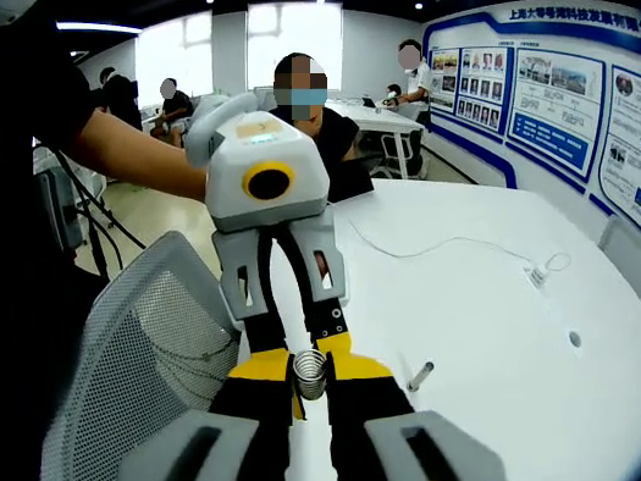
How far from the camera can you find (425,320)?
1.189 ft

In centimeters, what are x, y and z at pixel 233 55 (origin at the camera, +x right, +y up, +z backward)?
(-146.9, 317.2, -340.5)

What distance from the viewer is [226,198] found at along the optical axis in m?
0.136

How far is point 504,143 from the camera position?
2195mm

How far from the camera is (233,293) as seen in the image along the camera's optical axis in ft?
0.492

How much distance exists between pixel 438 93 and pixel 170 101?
4.194 metres

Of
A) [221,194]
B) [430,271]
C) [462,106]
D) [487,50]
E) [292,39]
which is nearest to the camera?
[221,194]

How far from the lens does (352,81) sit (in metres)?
3.851

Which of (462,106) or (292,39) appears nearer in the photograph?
(462,106)

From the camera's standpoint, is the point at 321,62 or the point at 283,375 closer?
the point at 283,375

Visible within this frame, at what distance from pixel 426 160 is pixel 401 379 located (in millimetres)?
3381

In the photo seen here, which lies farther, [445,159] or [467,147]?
[445,159]

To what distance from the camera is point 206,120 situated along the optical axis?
129mm

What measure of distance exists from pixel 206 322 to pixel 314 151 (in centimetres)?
29.6

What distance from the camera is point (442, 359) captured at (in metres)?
0.304

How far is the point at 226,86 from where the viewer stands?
12.154ft

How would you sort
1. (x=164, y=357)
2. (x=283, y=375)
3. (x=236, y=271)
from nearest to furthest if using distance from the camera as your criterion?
(x=283, y=375), (x=236, y=271), (x=164, y=357)

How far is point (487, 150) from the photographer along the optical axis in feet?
8.280

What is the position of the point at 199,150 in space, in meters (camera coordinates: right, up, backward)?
(-0.071, 0.052, -0.133)

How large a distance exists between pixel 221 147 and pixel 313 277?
0.093 m

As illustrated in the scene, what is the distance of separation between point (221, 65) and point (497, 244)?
4.745 m

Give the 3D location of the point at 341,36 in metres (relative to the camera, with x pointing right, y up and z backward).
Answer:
(0.390, 3.482, -3.374)

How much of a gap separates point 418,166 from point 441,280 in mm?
2465
